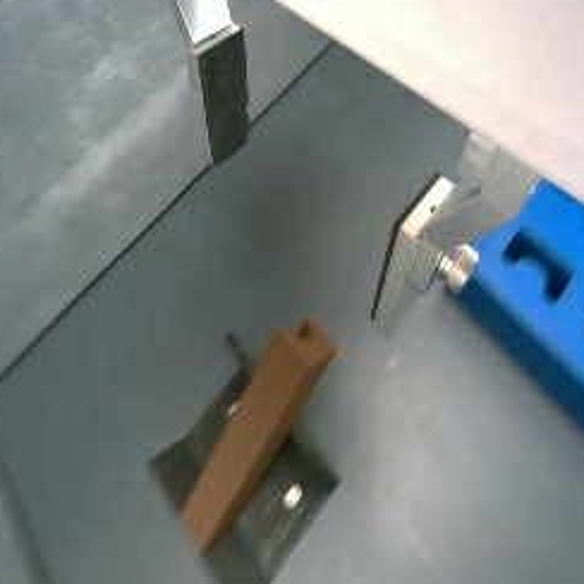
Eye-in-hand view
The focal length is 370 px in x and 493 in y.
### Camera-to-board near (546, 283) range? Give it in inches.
Maybe 13.5 in.

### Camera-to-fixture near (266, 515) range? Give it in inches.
Maybe 12.5 in.

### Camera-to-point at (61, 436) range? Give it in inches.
Maybe 14.0 in.

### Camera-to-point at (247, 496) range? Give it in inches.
Maybe 11.8 in.

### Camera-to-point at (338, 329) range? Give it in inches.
Maybe 14.6 in.

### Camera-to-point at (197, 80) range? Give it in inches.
Maybe 5.5 in.

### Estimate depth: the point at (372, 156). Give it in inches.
16.9 in or so.

